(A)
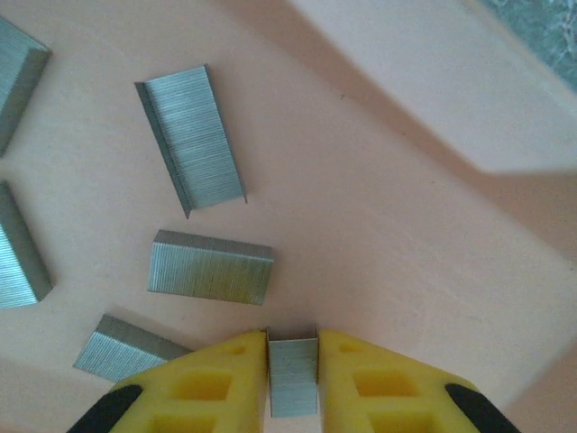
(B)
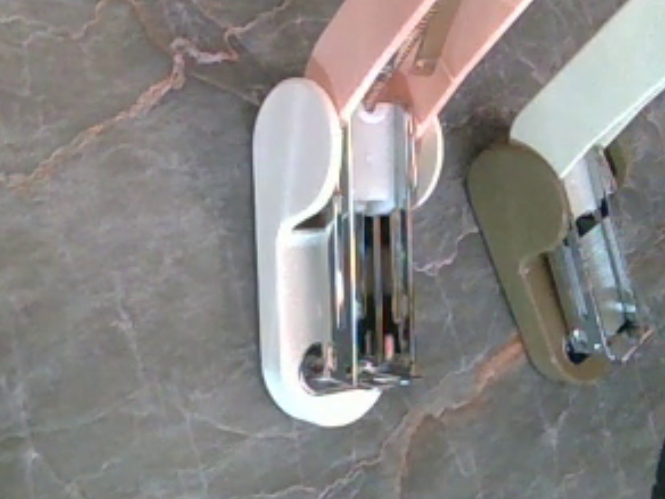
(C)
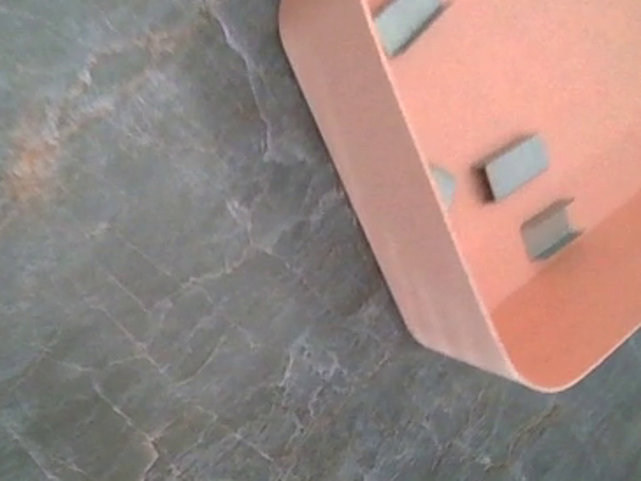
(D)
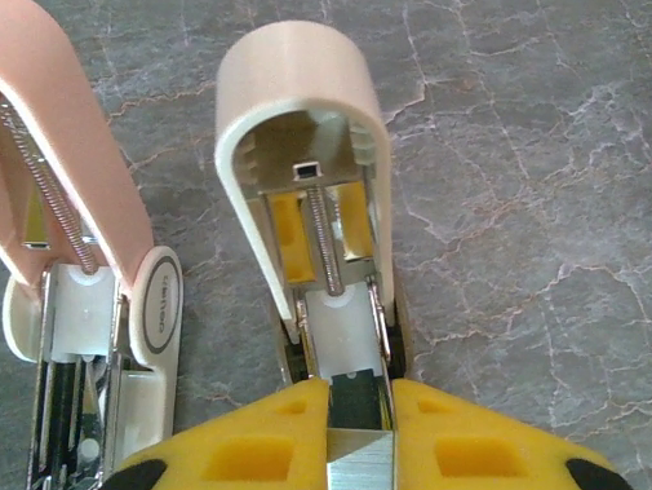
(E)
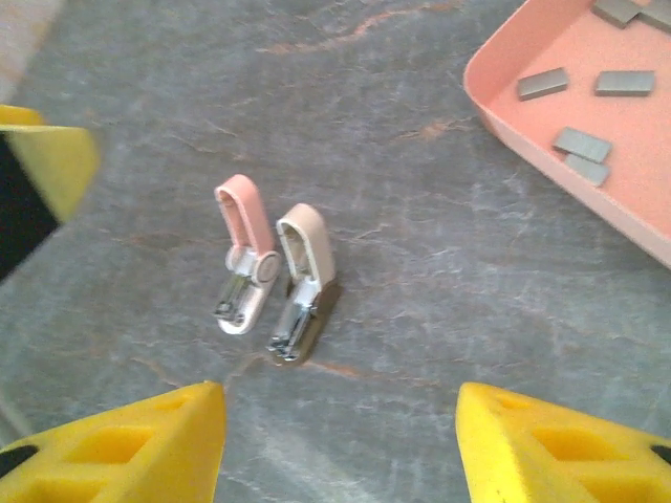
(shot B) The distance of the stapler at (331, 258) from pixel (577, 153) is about 5.7 cm.
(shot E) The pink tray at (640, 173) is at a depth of 21.8 cm.
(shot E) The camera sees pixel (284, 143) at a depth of 32.2 cm.
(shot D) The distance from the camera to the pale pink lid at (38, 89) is 6.9 cm.
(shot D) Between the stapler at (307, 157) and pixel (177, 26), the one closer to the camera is the stapler at (307, 157).
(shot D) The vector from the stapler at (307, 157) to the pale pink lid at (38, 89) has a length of 3.7 cm.
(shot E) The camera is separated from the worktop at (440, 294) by 24.6 cm.
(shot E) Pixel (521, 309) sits 22.6 cm from the camera.
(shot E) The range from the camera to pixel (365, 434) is 24.3 cm.
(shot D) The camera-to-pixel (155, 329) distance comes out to 11.1 cm.
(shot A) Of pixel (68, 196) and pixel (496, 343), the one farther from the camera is pixel (496, 343).
